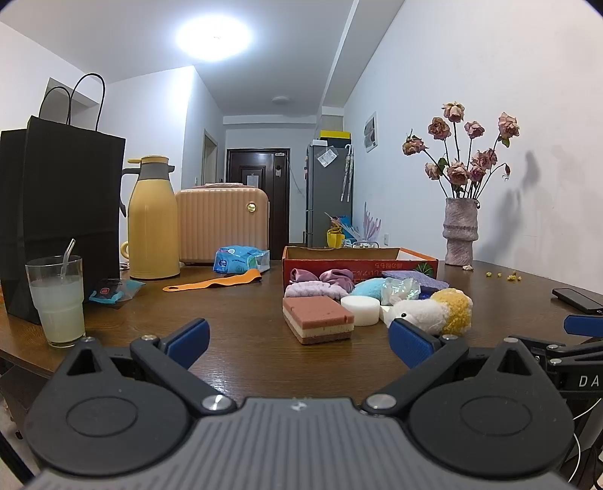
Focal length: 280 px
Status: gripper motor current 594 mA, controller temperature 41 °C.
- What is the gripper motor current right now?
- The gripper motor current is 594 mA.
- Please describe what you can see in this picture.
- A wooden table in a white-walled room holds a black bag, a glass of cloudy liquid, a yellow jug, a shallow red box, some soft-looking items and a vase of dried flowers, with your gripper in the foreground.
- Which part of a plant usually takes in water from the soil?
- The roots usually take in water from the soil.
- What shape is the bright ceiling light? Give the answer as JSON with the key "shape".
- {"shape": "round"}
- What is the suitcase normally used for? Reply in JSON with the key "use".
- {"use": "carrying clothes and belongings when travelling"}
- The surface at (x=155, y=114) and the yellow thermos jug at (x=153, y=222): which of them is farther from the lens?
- The surface at (x=155, y=114).
